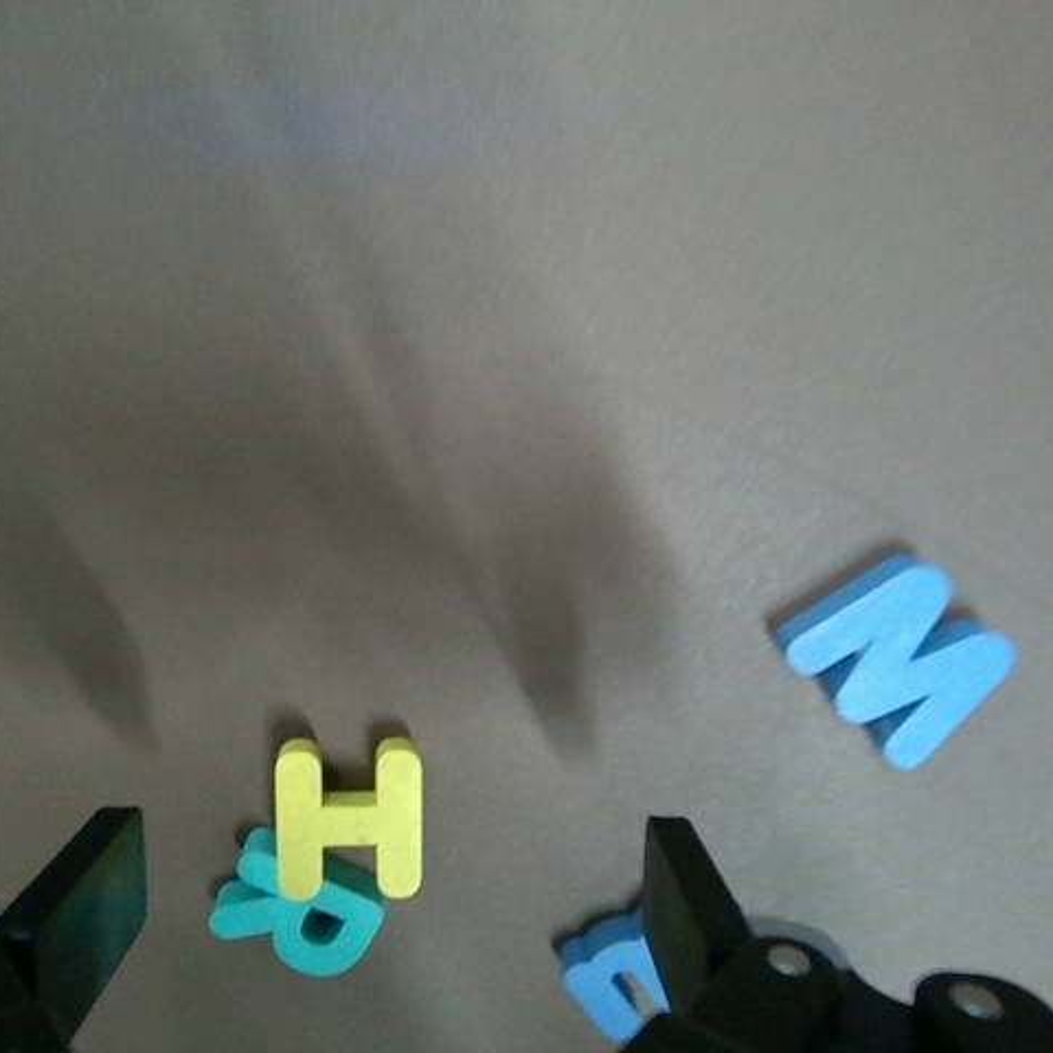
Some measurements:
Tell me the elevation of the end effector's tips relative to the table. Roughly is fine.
2 centimeters
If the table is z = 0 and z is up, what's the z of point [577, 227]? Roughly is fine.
0 centimeters
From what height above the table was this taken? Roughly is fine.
16 centimeters
